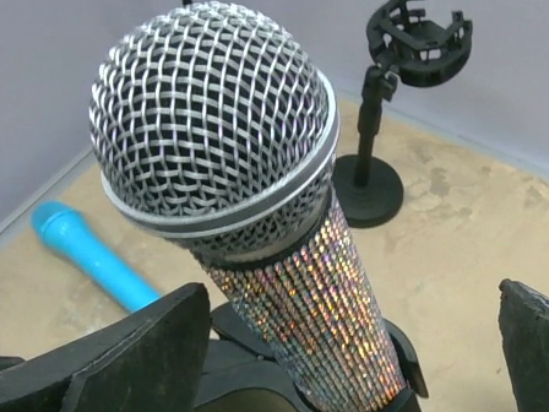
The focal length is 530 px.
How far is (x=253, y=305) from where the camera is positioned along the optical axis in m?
0.147

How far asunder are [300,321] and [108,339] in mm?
60

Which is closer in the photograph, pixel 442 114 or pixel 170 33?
pixel 170 33

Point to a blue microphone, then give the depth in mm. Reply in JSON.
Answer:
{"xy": [91, 251], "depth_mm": 586}

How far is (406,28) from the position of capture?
537 millimetres

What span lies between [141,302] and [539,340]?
0.486 meters

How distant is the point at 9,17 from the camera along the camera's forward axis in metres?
0.623

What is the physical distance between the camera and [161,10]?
812mm

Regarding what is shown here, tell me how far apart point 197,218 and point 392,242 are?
52.6 centimetres

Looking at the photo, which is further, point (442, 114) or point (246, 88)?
point (442, 114)

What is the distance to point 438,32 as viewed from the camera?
1.726ft

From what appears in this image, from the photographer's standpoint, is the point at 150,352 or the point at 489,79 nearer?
the point at 150,352

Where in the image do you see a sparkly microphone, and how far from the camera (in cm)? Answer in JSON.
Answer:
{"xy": [233, 162], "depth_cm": 10.9}

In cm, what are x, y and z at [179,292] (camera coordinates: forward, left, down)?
(13.8, 2.3, 2.2)

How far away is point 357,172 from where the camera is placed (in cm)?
63.4

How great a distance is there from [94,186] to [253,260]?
598 mm

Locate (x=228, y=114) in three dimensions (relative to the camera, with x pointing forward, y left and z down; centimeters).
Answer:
(10.7, 0.8, -1.8)

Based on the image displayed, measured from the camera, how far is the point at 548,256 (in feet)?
1.934

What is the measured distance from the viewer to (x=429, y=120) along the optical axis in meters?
0.730
